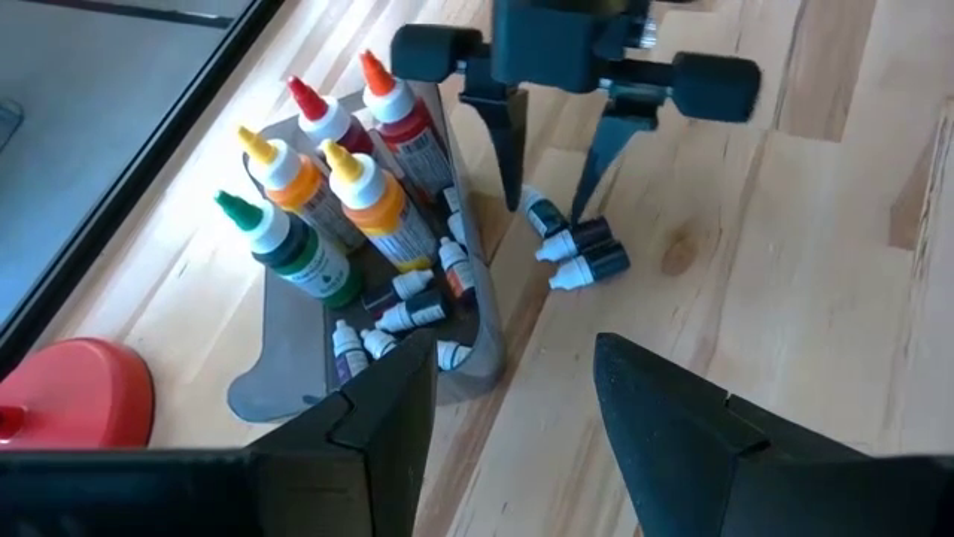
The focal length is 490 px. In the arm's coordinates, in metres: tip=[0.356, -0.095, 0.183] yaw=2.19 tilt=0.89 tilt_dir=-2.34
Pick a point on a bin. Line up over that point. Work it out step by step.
Bin: at (283, 358)
Where the gripper would land: (573, 466)
Error right in the image ≈ -0.190 m
Error up in the image ≈ 0.076 m
Image right, in the arm's axes = (cos(yaw), sin(yaw)) = (cos(2.19), sin(2.19)) = (-0.580, 0.814)
Image up, in the arm's axes = (-sin(yaw), cos(yaw)) = (-0.814, -0.580)
Move = error right · image right + error up · image up = -0.190 · (-0.580, 0.814) + 0.076 · (-0.814, -0.580) = (0.048, -0.199) m
Target = tip + move = (0.356, -0.095) + (0.048, -0.199) = (0.404, -0.294) m
Length of the move = √(0.048² + (-0.199)²) = 0.205 m
Already lined up (within 0.02 m)? 0.205 ≥ 0.02, so no
